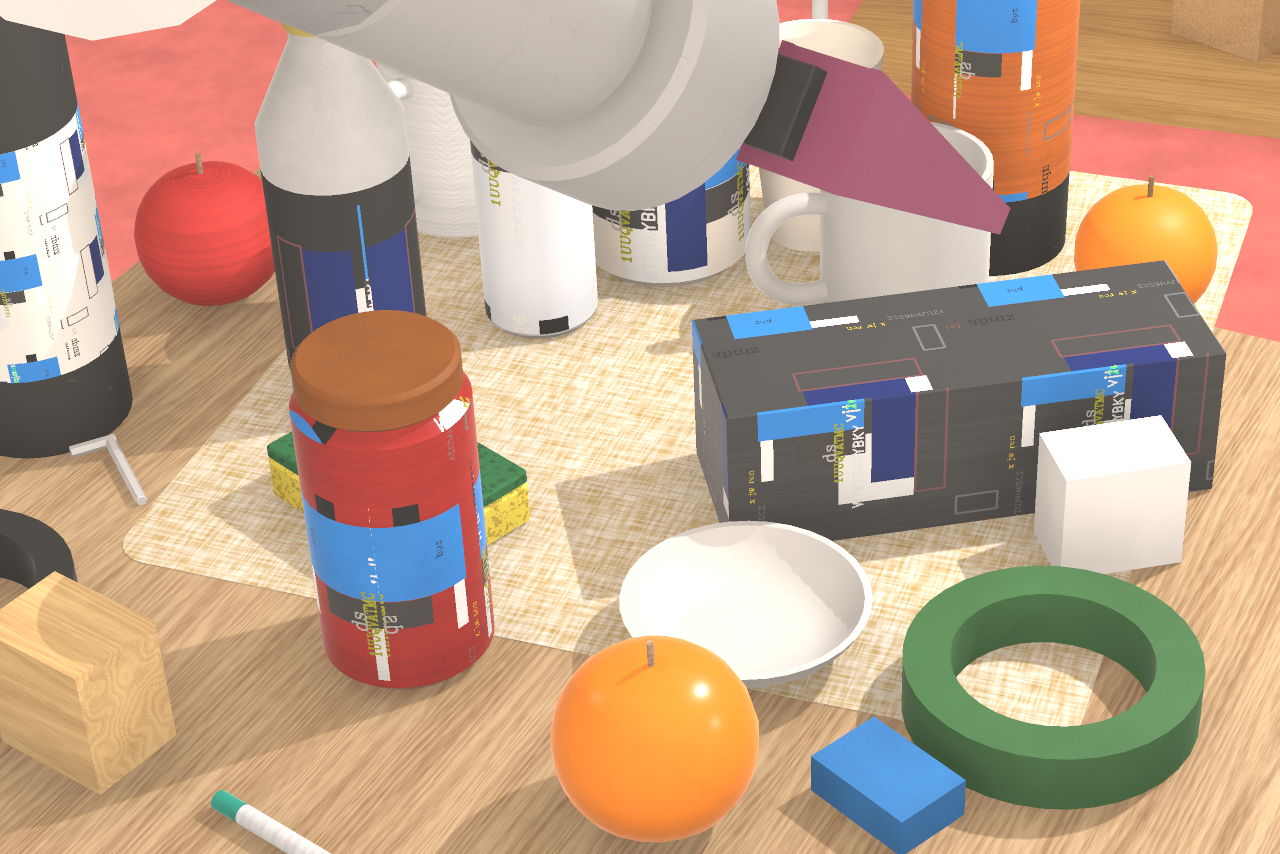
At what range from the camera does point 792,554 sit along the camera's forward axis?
1.024 m

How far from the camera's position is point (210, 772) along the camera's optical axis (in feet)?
3.129

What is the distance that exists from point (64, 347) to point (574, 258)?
0.231 m

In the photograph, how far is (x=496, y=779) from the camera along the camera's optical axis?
3.097ft

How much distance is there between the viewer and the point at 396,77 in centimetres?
122.8

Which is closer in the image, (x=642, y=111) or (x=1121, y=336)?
(x=642, y=111)

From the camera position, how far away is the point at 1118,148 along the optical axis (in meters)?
2.608

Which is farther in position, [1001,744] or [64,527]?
[64,527]

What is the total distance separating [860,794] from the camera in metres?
0.907

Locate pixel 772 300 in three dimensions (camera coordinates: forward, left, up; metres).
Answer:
(1.207, -0.062, 0.060)

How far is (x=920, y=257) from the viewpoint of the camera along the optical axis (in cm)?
113.1

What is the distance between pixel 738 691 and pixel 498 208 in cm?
33.2

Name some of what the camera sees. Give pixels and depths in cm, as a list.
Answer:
- block (81, 682): 91.7 cm

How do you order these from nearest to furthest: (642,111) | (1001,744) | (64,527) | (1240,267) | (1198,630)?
(642,111), (1001,744), (1198,630), (64,527), (1240,267)

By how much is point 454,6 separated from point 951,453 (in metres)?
0.570

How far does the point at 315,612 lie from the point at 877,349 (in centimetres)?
25.1

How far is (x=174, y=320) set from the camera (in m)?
1.215

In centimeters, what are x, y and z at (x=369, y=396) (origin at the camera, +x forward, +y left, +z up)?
(90.8, 9.6, 1.1)
